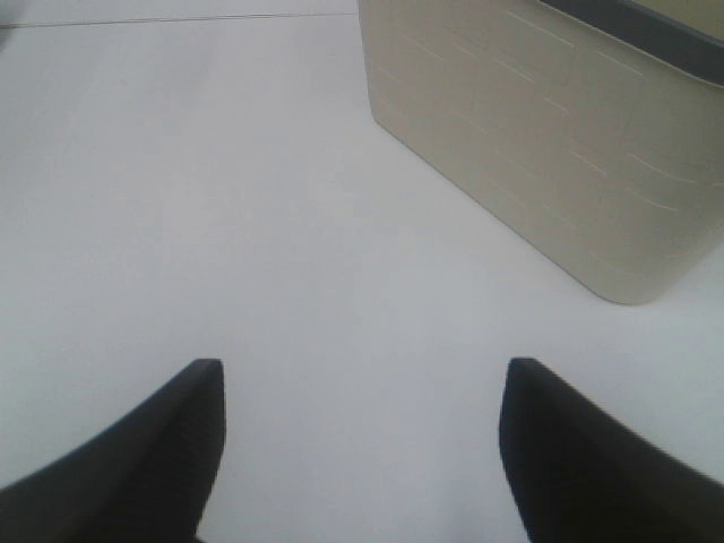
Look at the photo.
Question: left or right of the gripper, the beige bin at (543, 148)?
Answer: Right!

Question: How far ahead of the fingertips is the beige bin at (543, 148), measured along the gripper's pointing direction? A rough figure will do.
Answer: The beige bin at (543, 148): 26 cm.

